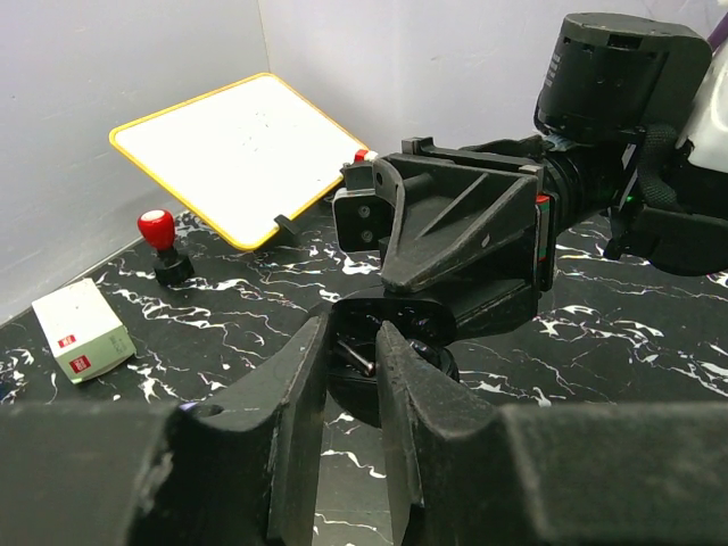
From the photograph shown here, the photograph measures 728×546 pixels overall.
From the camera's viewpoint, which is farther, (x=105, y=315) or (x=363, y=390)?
(x=105, y=315)

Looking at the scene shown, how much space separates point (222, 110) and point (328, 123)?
0.525ft

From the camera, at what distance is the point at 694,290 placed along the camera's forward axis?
0.406 meters

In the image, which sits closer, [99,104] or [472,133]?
[99,104]

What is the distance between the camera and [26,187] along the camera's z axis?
484mm

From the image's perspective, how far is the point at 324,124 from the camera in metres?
0.667

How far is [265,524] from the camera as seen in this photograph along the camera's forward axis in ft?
0.220

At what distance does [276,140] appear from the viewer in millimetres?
600

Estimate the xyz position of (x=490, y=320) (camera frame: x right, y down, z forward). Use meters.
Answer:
(0.059, 0.019, 0.196)

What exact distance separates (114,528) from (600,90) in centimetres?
26.7

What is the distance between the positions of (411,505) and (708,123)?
10.04 inches

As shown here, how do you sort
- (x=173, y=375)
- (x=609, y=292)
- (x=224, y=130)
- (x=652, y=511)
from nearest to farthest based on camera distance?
(x=652, y=511)
(x=173, y=375)
(x=609, y=292)
(x=224, y=130)

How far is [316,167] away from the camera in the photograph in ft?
1.978

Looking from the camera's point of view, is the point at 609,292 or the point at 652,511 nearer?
the point at 652,511

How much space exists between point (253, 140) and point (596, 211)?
439 millimetres

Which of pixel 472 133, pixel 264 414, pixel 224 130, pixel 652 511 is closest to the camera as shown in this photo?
pixel 652 511

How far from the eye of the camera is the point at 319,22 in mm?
659

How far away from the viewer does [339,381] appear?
0.516 ft

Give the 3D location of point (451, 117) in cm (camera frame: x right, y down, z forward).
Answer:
(13.5, -22.5, 63.2)

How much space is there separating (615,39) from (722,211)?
0.106 metres

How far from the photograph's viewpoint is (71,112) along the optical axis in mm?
506

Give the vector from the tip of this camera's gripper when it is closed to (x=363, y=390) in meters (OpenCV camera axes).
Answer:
(0.004, 0.021, 0.007)

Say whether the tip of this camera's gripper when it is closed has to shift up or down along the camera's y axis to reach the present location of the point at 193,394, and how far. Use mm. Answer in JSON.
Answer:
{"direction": "down", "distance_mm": 77}

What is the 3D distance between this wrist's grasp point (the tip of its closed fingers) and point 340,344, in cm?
1.1

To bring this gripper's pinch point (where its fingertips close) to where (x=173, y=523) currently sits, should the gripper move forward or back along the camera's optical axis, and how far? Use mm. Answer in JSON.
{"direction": "back", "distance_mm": 111}

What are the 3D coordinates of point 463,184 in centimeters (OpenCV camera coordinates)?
(5.2, -4.4, 21.3)

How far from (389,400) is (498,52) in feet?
1.899
